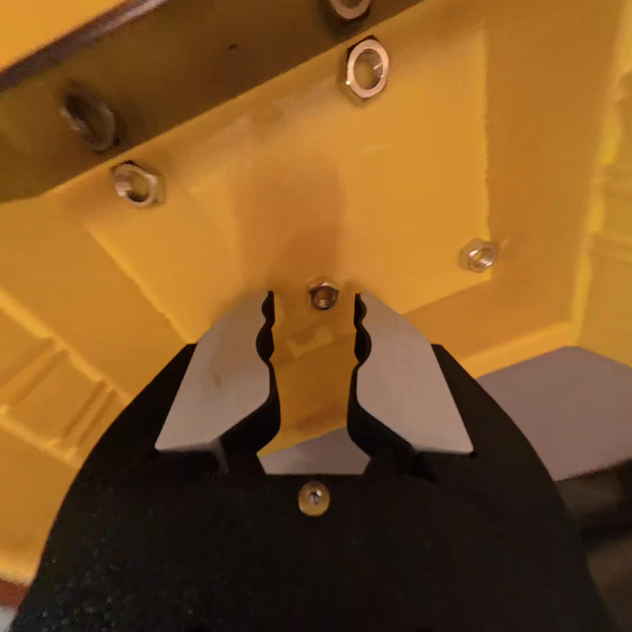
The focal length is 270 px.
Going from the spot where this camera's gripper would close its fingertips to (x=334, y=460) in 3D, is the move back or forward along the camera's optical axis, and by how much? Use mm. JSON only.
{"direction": "forward", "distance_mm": 106}

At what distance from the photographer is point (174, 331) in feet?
0.492

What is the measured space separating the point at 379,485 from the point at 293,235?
112mm

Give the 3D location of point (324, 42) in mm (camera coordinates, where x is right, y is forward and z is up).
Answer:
(3, 97, 100)

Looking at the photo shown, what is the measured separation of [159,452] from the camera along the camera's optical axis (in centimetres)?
6.0

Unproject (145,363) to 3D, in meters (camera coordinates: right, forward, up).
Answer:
(-0.081, 0.127, -0.023)

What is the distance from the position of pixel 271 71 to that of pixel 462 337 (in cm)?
14.6

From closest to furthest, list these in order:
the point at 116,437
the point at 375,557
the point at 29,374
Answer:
the point at 375,557 < the point at 116,437 < the point at 29,374

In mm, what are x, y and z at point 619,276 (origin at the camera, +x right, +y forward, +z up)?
(110, 96, 14)

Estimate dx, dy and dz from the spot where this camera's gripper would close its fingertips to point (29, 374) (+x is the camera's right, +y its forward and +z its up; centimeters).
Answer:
(-9.1, -5.9, -2.9)

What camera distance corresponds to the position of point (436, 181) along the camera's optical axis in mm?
128

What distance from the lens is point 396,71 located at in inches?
4.11

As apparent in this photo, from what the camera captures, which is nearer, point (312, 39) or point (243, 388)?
point (243, 388)

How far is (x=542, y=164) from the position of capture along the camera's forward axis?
103 millimetres

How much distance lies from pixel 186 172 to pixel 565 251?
16.3cm

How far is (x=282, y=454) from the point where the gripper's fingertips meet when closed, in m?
0.162

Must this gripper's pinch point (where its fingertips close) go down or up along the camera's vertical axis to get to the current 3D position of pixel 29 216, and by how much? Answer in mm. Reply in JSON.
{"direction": "up", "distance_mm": 26}

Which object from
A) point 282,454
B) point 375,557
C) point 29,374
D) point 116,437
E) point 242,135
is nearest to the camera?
point 375,557

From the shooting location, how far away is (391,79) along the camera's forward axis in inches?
4.15

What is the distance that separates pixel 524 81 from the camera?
0.314 feet

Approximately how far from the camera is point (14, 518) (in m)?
0.073

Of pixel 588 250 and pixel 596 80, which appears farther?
pixel 588 250

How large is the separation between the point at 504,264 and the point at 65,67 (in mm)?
206

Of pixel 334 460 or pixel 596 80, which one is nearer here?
pixel 596 80

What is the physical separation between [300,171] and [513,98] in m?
0.087

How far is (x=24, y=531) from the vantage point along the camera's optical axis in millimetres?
74

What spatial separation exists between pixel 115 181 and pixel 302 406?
13.6 centimetres
